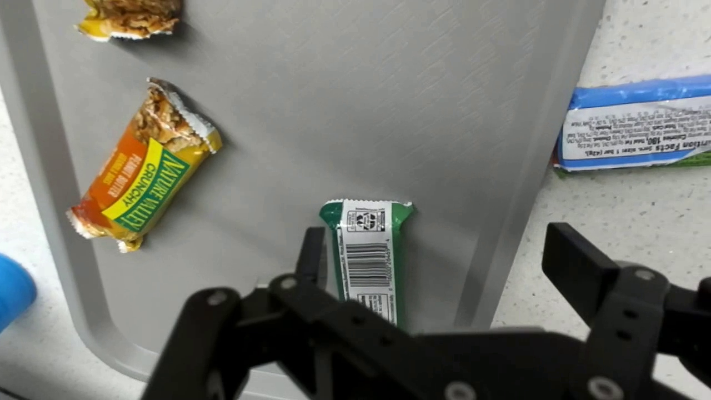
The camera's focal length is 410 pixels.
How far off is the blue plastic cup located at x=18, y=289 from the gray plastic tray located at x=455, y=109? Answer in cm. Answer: around 35.0 cm
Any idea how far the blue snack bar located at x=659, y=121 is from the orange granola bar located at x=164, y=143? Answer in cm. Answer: around 25.3 cm
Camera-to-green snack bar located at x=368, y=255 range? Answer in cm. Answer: around 24.3 cm
